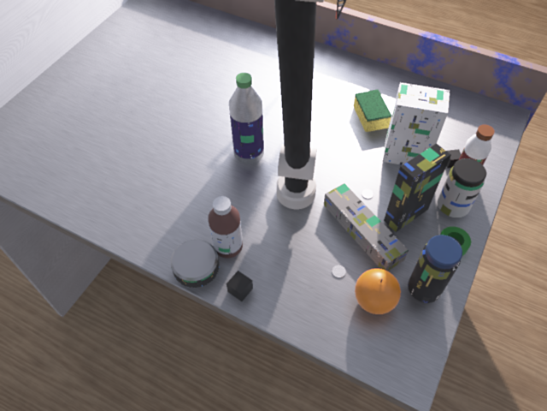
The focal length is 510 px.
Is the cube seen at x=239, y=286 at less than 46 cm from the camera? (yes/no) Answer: No.
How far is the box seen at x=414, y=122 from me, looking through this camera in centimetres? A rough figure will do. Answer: Roughly 97 cm.
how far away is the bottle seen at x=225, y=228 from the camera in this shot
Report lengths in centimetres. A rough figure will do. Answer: Roughly 87 cm.
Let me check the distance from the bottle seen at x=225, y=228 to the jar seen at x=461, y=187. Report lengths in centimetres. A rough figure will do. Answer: Roughly 43 cm.
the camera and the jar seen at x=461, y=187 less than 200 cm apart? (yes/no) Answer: Yes.
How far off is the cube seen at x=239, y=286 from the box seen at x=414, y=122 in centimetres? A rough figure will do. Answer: Roughly 45 cm.
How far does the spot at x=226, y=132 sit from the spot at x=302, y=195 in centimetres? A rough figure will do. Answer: Roughly 26 cm.
